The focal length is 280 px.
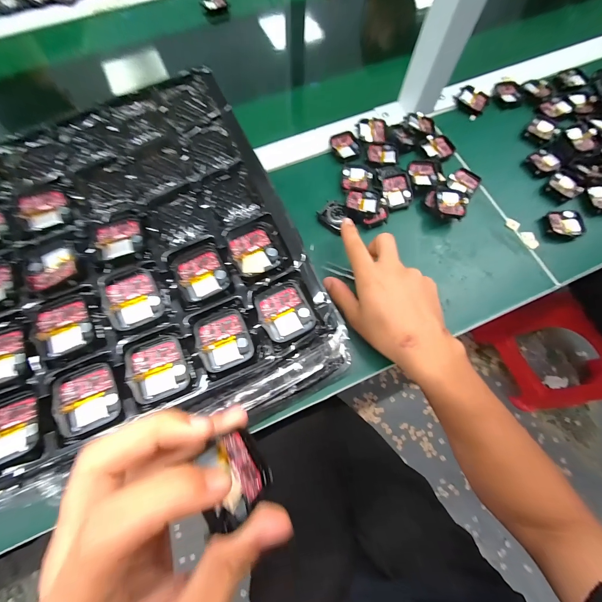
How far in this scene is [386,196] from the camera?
36.2 centimetres

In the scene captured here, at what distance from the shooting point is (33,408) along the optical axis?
184 millimetres

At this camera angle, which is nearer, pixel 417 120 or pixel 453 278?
pixel 453 278

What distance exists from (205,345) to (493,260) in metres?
0.348

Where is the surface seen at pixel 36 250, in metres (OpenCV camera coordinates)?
(-0.213, -0.040, 0.223)

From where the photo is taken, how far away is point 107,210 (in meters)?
0.240

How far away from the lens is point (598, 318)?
2.186 ft

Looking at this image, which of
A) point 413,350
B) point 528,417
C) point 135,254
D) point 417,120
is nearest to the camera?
point 135,254

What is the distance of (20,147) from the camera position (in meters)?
0.262

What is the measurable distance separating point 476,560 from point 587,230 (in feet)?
1.489

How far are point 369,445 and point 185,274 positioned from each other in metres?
0.373

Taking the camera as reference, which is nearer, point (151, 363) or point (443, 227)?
point (151, 363)

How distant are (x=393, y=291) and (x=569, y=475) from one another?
1246 millimetres

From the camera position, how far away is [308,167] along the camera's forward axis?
38.6 cm

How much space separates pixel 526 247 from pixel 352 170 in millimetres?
243

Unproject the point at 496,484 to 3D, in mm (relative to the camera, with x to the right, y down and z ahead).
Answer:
(200, 188, 281)

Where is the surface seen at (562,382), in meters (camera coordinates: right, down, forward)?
(0.955, 0.300, 1.021)

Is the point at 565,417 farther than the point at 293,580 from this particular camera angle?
Yes

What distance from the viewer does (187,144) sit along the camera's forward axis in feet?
0.856

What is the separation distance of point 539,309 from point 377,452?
739 millimetres

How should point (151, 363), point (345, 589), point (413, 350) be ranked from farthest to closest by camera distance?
point (345, 589), point (413, 350), point (151, 363)

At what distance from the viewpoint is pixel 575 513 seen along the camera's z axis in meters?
0.259

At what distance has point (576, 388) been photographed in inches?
33.19
